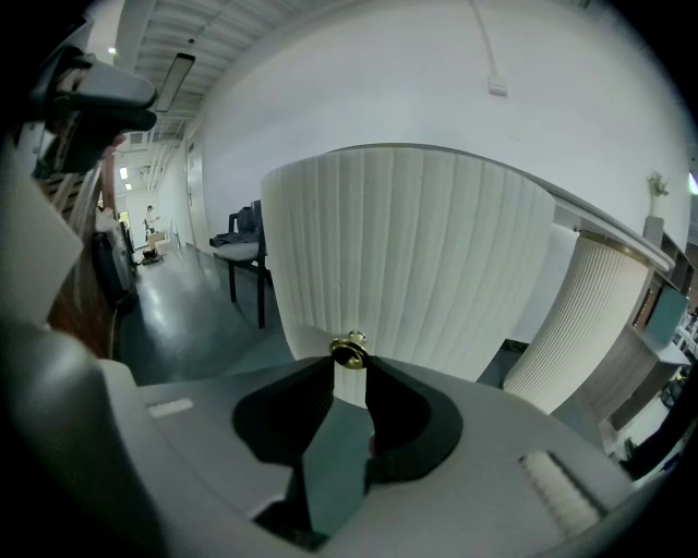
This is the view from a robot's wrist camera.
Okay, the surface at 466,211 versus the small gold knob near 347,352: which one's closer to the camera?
The surface at 466,211 is the nearer one.
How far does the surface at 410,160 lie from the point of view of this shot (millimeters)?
The depth is 66 mm.
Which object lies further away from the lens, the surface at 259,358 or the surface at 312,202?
The surface at 259,358 sits farther back.
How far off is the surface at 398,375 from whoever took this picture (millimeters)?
It's 76 mm away.
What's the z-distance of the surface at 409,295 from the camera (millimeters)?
The depth is 93 mm.
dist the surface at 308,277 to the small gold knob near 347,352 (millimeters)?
I'd say 55 mm.
